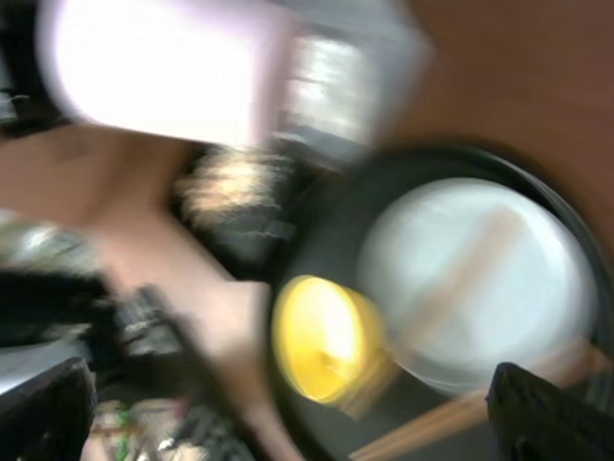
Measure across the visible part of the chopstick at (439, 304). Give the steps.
Physical size ≈ 25.8 cm
Edges: (351, 416), (514, 212)
Size in the image = √((514 - 351)² + (416 - 212)²) = 261 px
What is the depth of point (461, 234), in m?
0.398
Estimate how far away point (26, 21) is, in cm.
21.1
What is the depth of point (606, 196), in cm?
33.6
